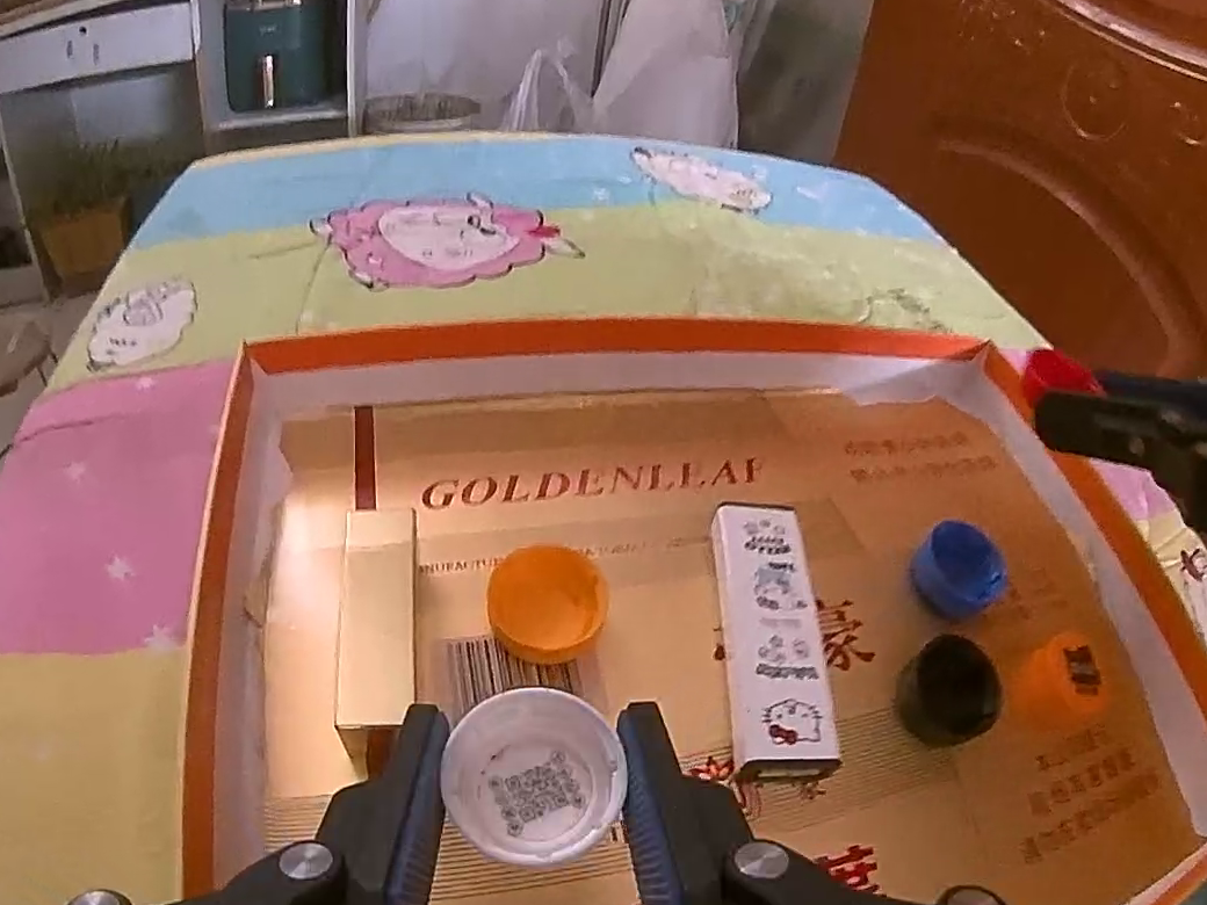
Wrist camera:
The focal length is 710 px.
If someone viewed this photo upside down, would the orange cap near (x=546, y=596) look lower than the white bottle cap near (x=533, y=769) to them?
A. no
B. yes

B.

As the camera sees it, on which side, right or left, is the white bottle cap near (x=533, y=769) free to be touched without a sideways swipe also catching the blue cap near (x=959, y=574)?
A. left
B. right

A.

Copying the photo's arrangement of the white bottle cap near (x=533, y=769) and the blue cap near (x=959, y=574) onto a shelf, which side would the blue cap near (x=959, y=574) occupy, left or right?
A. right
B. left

A.

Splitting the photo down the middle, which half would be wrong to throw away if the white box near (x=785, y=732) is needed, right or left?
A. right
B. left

A.

